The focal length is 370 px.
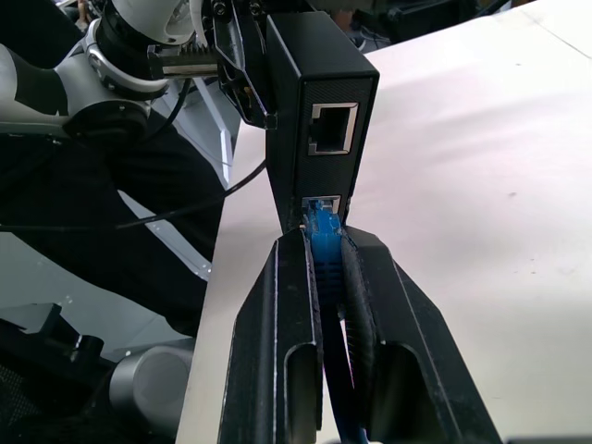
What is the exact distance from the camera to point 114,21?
9.44 inches

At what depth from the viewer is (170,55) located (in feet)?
0.501

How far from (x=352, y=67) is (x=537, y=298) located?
7.36 inches

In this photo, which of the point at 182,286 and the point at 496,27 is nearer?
the point at 496,27

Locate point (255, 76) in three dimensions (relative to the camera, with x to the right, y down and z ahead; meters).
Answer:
(-0.011, -0.044, 0.111)

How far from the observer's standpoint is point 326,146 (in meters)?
0.101

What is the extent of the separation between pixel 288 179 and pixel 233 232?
0.772ft

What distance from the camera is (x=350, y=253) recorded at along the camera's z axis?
7.9 cm

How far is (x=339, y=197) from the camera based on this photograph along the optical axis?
0.372 feet

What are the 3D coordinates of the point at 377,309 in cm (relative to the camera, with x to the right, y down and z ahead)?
(1.5, 1.5, 6.3)

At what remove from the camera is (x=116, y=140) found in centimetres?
31.8

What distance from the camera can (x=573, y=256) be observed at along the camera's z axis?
215 mm

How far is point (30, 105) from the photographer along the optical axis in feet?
0.857

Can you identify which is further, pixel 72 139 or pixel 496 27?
pixel 496 27

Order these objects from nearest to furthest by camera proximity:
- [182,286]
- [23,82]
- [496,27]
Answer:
[23,82] < [496,27] < [182,286]

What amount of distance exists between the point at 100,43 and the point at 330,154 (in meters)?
0.234

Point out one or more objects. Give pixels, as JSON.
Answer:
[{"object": "blue Ethernet cable", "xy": [324, 242]}]

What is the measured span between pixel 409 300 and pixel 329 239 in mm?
26
